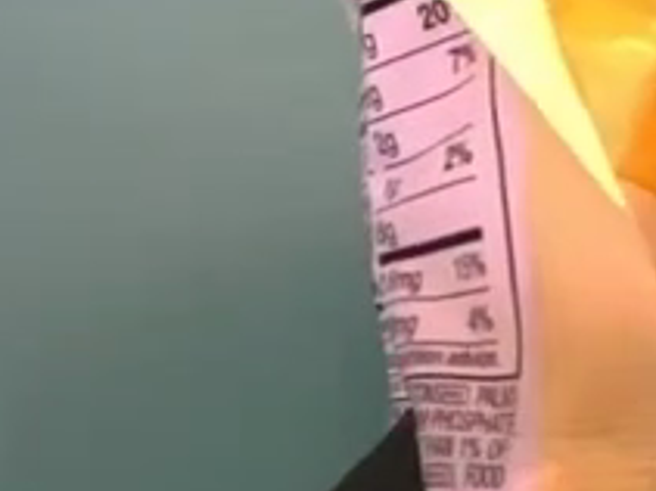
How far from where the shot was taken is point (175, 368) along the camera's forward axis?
148 millimetres

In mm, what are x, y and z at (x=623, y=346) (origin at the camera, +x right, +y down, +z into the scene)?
(24, 8, 79)

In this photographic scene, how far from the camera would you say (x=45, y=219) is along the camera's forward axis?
143 millimetres

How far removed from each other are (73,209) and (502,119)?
0.080 m

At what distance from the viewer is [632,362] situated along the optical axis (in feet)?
0.258

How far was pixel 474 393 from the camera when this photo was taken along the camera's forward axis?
0.273 feet

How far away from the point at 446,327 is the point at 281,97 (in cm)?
9.4

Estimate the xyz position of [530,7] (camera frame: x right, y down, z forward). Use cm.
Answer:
(1.8, -2.0, 8.6)

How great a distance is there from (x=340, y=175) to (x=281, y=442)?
1.87 inches

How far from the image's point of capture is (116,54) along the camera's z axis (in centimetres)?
15.7

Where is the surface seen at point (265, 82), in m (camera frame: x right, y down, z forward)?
(-0.010, -0.027, 0.171)

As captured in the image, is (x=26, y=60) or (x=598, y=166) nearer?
(x=598, y=166)

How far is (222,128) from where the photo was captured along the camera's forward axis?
16.4 cm

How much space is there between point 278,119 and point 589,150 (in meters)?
0.095

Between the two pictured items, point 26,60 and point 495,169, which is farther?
point 26,60

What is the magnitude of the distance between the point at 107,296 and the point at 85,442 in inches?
0.81

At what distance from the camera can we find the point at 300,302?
0.535 ft

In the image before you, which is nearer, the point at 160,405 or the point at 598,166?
the point at 598,166

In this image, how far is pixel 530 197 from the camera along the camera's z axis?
0.082m

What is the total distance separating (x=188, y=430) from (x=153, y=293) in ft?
0.067

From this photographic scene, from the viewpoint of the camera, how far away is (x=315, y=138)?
17.4cm
